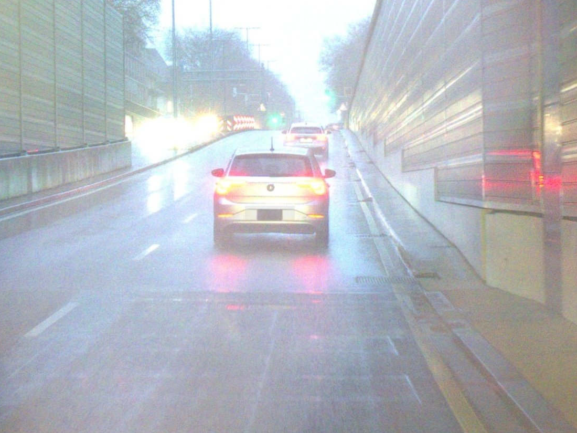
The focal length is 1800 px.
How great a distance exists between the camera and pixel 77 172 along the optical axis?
4408cm

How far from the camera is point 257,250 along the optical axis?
25.2 metres

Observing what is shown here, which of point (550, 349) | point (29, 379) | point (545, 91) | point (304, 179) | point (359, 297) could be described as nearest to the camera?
point (29, 379)

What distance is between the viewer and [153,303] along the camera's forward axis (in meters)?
17.2

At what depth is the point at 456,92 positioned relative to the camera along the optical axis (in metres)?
26.4

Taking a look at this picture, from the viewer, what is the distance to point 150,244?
2541cm

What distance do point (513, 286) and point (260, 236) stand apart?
7.55m

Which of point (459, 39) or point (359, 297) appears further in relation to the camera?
point (459, 39)

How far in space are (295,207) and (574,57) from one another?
33.8ft

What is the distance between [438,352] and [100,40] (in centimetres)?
3707

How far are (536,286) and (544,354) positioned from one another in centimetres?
432

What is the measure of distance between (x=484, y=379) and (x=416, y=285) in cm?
740

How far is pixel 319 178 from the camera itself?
25.4m

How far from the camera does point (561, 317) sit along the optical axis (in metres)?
15.7

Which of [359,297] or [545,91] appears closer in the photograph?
[545,91]

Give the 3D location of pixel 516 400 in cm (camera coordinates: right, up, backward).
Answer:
(140, -111, -1104)

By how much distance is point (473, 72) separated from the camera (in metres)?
22.4

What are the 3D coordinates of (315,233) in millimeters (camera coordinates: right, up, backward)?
(378, -232, -25359)

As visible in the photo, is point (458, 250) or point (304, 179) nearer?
point (458, 250)

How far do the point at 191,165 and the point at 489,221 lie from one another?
6.45 meters

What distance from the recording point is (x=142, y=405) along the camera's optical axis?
35.0 feet

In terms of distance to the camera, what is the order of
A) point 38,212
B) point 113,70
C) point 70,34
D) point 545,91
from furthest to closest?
point 113,70 → point 70,34 → point 38,212 → point 545,91

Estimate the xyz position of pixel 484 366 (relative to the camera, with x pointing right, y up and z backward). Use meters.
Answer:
(1.41, -1.06, -12.92)
